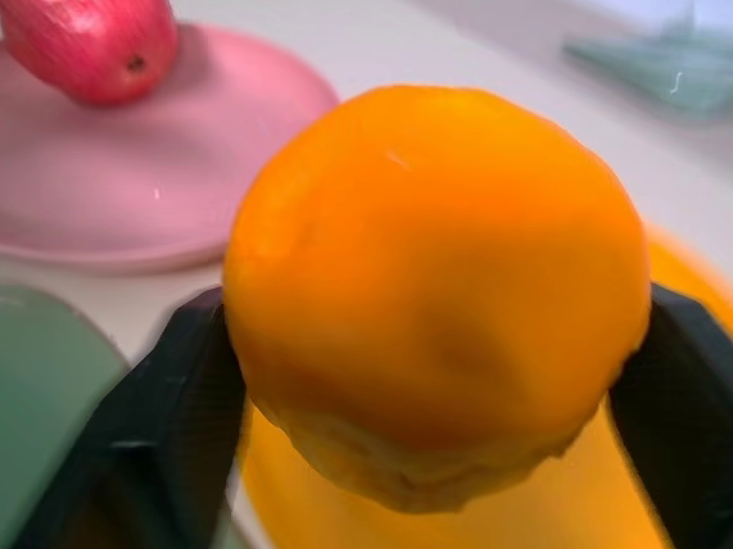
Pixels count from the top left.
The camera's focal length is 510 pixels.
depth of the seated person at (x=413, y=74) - not found
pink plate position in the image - (x=130, y=173)
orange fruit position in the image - (x=437, y=289)
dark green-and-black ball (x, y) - dark green-and-black ball not found
